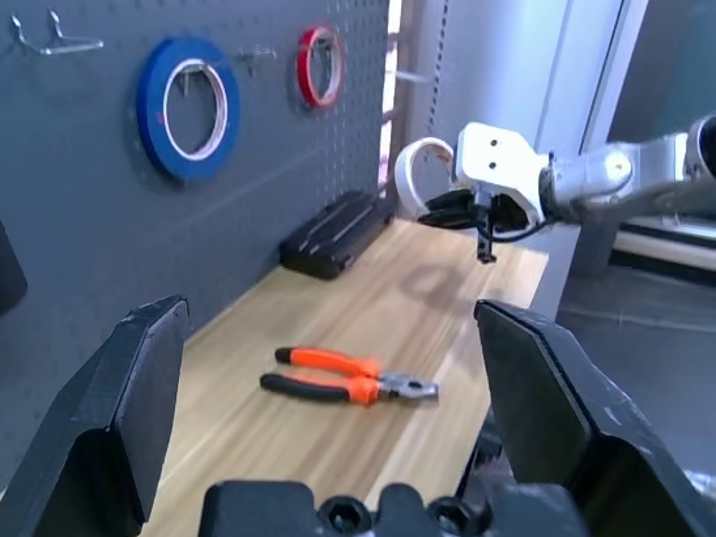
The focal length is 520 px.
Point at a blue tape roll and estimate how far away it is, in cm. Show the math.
Pixel: (177, 52)
Edges: (188, 38), (188, 179)
Span in the image = 179 - 38 = 141 px
Physical span ~ 11.1 cm
Depth = focal length * physical span / span in the image = 520 * 11.1 / 141 = 40.9 cm
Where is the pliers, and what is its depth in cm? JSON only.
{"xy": [369, 384], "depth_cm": 44.4}
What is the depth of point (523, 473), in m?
0.098
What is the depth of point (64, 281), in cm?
38.1
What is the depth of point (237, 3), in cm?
46.3
